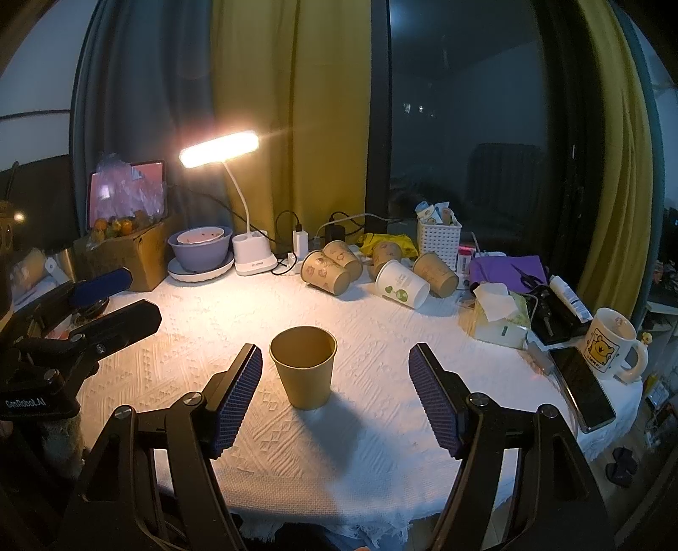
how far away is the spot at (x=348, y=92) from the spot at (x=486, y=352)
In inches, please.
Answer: 23.1
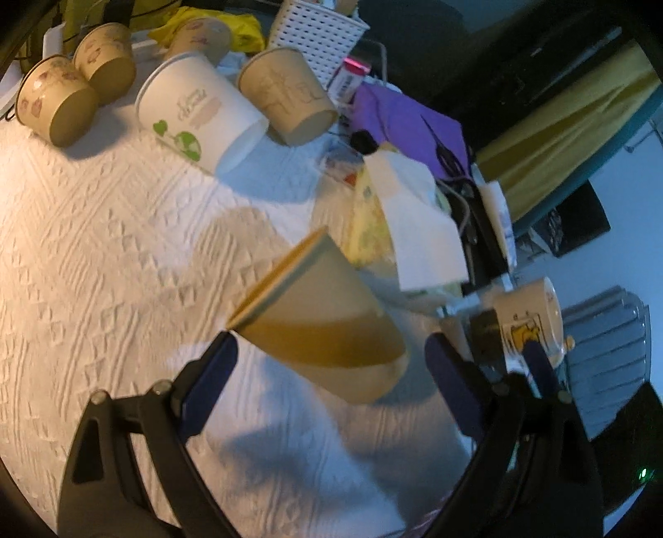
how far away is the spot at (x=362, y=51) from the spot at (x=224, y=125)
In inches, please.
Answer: 23.3
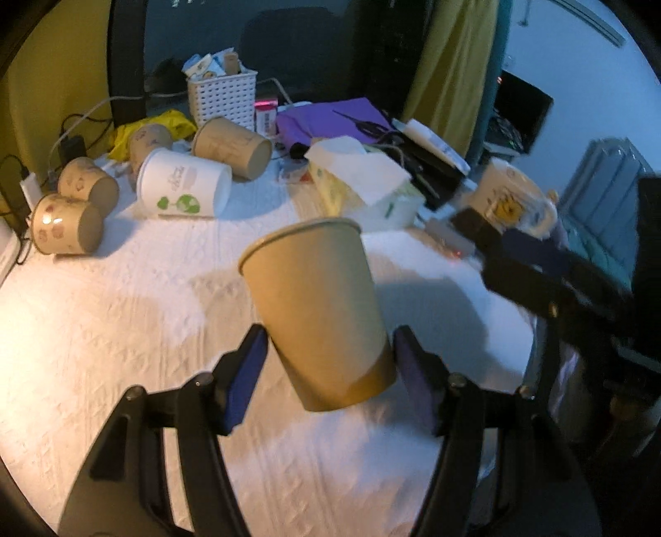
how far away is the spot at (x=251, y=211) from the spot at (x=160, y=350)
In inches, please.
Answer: 6.5
